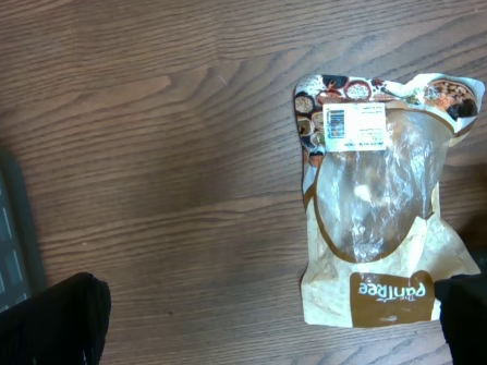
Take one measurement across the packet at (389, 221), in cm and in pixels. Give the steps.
Physical span ≈ 20.4 cm
Edges: (388, 82), (391, 324)
Span in pixels = sqrt((391 - 388)^2 + (324 - 82)^2) = 242 px
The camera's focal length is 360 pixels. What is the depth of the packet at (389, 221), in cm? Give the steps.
Depth = focal length * physical span / span in pixels = 360 * 20.4 / 242 = 30.3 cm
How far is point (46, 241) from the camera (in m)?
0.332
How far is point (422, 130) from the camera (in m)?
0.278
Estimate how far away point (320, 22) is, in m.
0.311
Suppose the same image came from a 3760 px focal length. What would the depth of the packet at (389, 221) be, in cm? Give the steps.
Depth = focal length * physical span / span in pixels = 3760 * 20.4 / 242 = 317.0 cm
